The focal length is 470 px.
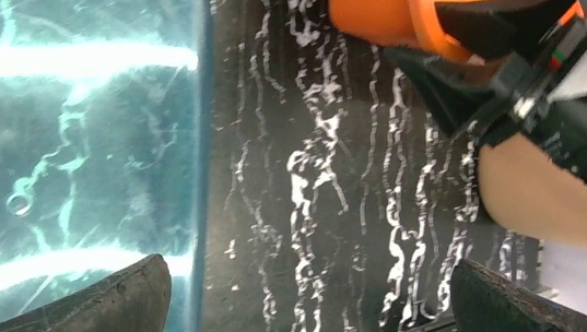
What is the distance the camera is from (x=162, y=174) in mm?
355

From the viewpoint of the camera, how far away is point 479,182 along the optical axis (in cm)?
62.3

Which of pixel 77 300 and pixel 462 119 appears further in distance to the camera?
pixel 462 119

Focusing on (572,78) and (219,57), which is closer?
(572,78)

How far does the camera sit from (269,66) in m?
0.406

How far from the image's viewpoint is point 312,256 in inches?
17.85

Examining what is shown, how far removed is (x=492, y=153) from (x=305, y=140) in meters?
0.290

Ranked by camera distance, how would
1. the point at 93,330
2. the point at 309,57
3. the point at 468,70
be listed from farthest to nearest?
the point at 309,57
the point at 468,70
the point at 93,330

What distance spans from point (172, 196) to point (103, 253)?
0.064m

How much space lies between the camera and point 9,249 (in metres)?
0.297

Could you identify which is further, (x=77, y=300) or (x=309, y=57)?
(x=309, y=57)

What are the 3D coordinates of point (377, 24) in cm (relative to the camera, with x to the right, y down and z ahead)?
(5.9, -9.9, 33.7)

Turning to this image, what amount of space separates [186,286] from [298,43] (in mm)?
237

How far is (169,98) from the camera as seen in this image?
1.166ft

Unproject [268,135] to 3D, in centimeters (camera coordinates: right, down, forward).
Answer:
(-2.1, -2.5, 41.2)

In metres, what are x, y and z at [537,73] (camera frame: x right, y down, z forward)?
(0.124, -0.047, 0.238)

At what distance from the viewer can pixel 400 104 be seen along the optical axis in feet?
1.687

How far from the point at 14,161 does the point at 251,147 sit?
0.172 m

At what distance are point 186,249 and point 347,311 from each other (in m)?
0.258

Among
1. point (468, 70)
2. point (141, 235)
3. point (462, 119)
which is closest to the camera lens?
point (468, 70)

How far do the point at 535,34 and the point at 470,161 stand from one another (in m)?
0.358

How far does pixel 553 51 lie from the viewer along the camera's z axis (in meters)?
0.236

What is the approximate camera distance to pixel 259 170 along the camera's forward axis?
16.06 inches
